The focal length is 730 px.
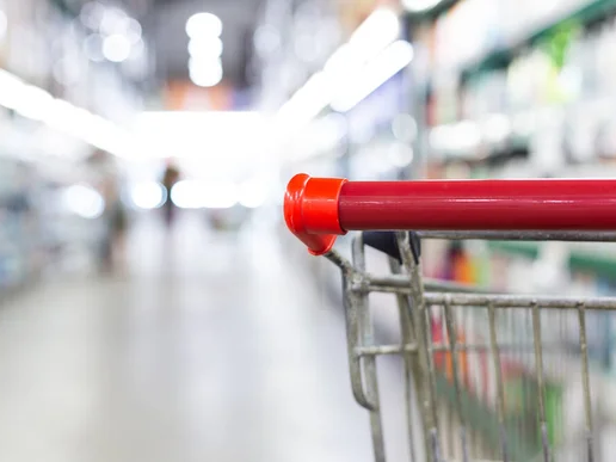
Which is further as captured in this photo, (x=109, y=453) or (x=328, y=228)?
(x=109, y=453)

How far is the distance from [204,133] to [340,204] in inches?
1018

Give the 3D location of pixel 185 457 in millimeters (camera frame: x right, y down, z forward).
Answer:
(-510, 946, 3017)

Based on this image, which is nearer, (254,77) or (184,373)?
(184,373)

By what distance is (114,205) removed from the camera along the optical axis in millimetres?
11353

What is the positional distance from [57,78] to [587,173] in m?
9.03

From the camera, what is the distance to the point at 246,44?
26122 mm

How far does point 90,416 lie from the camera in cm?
357

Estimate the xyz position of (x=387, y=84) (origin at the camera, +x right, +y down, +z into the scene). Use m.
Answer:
(0.62, -1.15, 5.68)

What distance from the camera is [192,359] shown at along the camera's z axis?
4794 millimetres

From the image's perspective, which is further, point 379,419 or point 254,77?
point 254,77

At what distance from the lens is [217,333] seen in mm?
5725

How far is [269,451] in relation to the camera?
3.10 meters

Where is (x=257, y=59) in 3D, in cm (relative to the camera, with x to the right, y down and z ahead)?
(-167, -567, 2390)

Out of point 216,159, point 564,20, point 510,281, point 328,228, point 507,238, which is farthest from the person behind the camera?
point 216,159

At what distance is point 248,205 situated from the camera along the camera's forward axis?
25548 millimetres

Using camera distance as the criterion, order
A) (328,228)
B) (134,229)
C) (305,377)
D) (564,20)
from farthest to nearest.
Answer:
(134,229) > (305,377) > (564,20) > (328,228)

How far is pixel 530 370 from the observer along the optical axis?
103 inches

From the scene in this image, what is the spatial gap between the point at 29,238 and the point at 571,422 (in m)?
7.44

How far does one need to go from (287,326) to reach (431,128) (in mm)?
2292

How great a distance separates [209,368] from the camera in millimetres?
4559

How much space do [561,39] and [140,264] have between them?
983 centimetres

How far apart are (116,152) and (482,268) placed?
16.3 m
